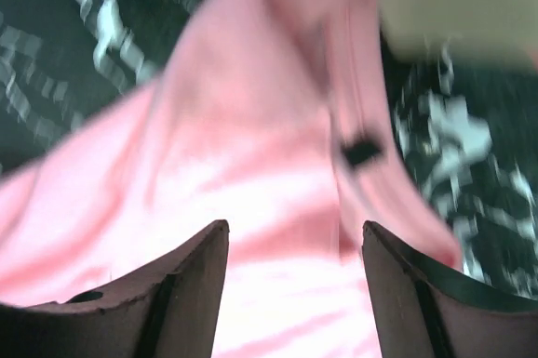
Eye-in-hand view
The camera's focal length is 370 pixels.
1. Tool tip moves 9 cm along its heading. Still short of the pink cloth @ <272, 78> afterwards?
no
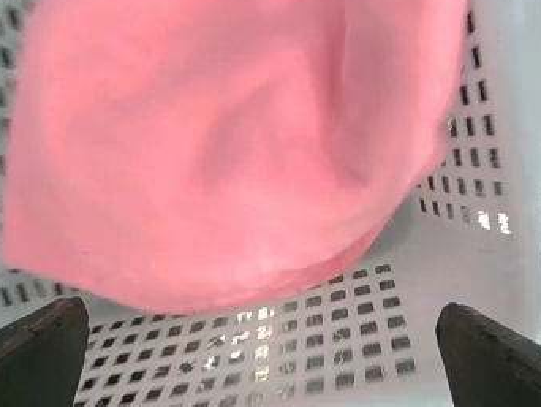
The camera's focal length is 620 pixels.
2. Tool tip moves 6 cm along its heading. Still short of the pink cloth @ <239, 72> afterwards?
yes
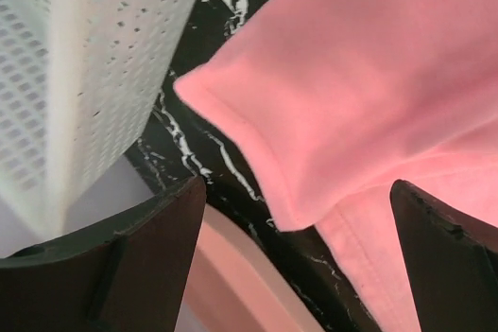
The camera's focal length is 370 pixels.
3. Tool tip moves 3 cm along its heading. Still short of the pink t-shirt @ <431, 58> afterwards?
yes
